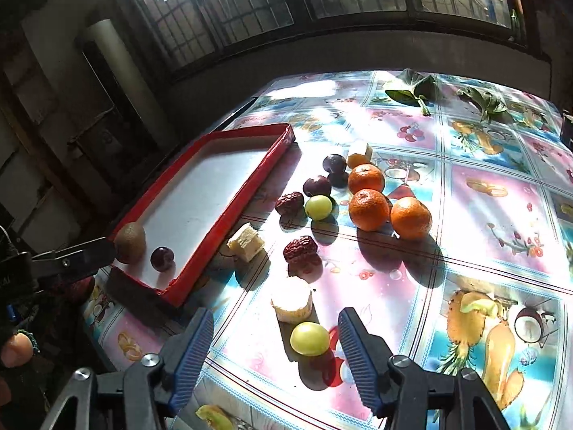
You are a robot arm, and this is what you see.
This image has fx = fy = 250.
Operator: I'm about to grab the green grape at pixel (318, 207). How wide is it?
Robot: 25 mm
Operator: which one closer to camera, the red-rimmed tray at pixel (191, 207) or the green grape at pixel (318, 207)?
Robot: the green grape
